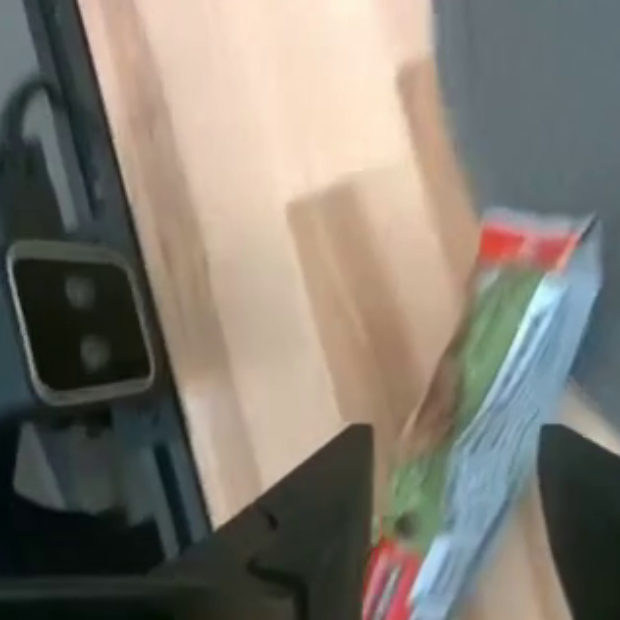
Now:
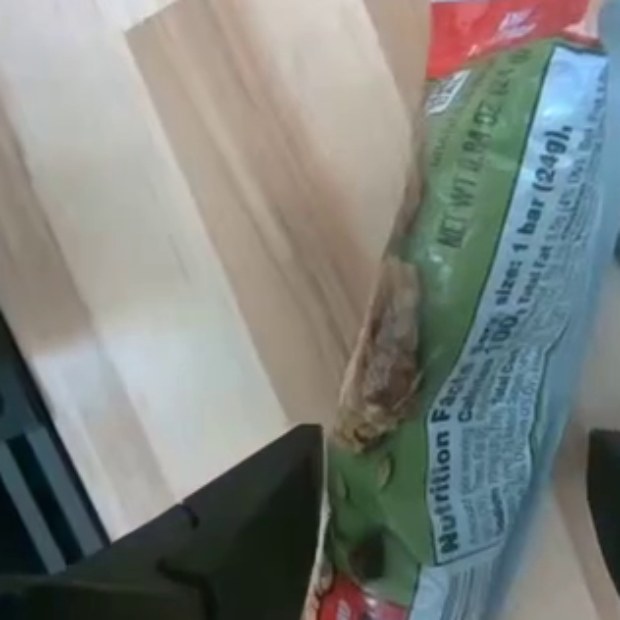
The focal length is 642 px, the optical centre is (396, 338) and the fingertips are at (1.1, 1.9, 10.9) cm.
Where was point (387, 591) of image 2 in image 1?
[411, 546]
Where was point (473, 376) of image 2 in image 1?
[480, 430]
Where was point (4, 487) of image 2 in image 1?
[145, 479]
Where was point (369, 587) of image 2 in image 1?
[400, 543]
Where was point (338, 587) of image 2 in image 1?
[382, 544]
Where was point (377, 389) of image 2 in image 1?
[425, 431]
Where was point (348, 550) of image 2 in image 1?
[392, 522]
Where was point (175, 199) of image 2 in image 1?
[300, 306]
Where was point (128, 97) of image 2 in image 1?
[282, 241]
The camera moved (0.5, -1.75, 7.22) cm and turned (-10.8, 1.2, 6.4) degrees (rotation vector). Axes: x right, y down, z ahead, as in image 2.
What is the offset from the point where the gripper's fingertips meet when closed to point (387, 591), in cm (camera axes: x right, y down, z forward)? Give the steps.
In image 1: (411, 546)
Lens distortion: small
With the camera's turn undone = (411, 546) rotated by (10.8, -1.2, -6.4) degrees = (413, 417)
Shift in y = 417 − 591 = -174 px
Pixels from centre = 417 − 338 = 79 px
Depth = (focal length × move down − pixels from centre × move ahead) ÷ shift = (642 × (-1.75) − 79 × 7.22) ÷ (-174) = (-1123.5 − 570.38) ÷ (-174) = -1693.88 ÷ (-174) = 9.7 cm
Right of the camera = (x − centre x) × depth ÷ focal length = (387 − 396) × 9.7 ÷ 642 = -0.1 cm
Down from the camera = (y − centre y) × depth ÷ focal length = (591 − 338) × 9.7 ÷ 642 = 3.8 cm
From the fingertips = (right, down, depth) − fingertips = (-0.1, 3.8, 9.7) − (1.1, 1.9, 10.9) = (-1.2, 1.9, -1.2) cm
Is that point where the fingertips would close? maybe
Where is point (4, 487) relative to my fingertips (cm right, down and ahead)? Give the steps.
In image 1: (145, 479)
Lens distortion: small
With the camera's turn undone = (145, 479) rotated by (10.8, -1.2, -6.4) degrees = (147, 384)
Shift in x = 147 − 4 = 143 px
Pixels from centre = 147 − 396 = -249 px
Depth = (focal length × move right − pixels from centre × move ahead) ÷ shift = (642 × 0.5 − (-249) × 7.22) ÷ 143 = (321 − (-1797.78)) ÷ 143 = 2118.78 ÷ 143 = 14.8 cm
Right of the camera = (x − centre x) × depth ÷ focal length = (4 − 396) × 14.8 ÷ 642 = -9.0 cm
Down from the camera = (y − centre y) × depth ÷ focal length = (487 − 338) × 14.8 ÷ 642 = 3.4 cm
From the fingertips = (right, down, depth) − fingertips = (-9.0, 3.4, 14.8) − (1.1, 1.9, 10.9) = (-10.1, 1.5, 3.9) cm
Is that point where the fingertips would close? no
